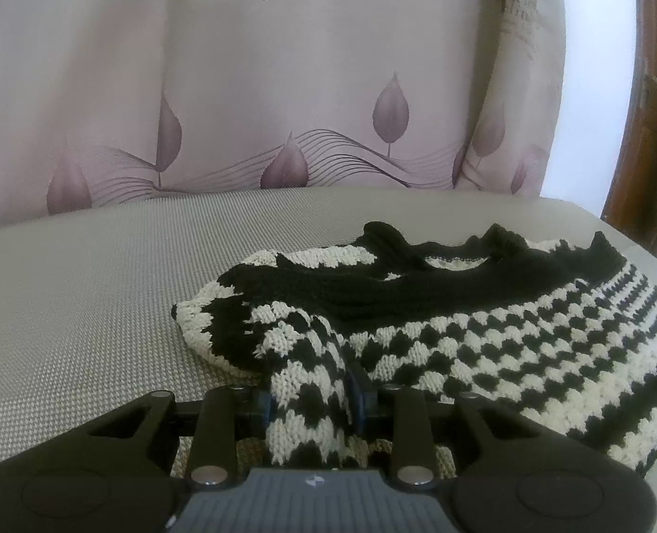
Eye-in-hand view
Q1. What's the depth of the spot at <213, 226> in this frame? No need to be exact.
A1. Approx. 30 centimeters.

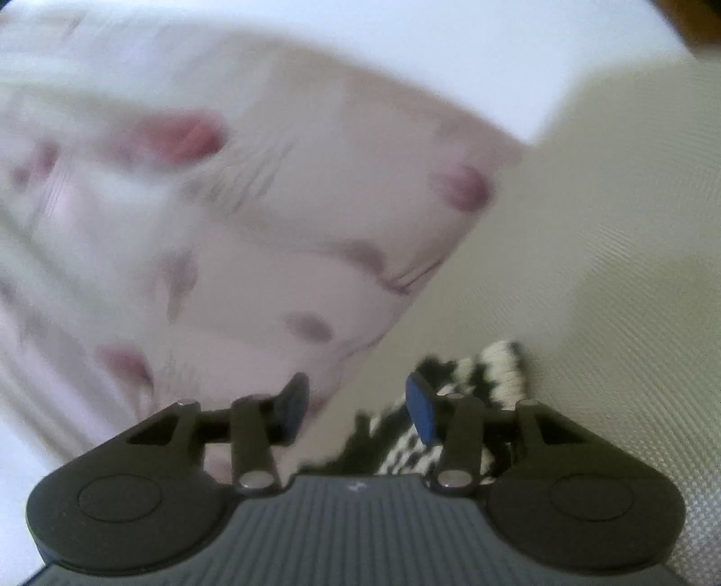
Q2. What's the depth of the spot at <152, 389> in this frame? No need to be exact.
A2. Approx. 52 centimeters.

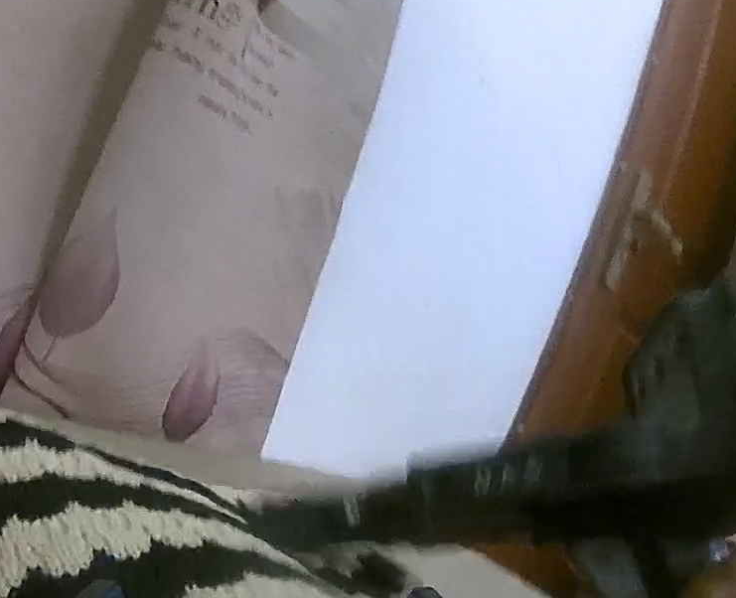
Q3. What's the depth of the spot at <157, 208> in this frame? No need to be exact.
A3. Approx. 48 centimeters.

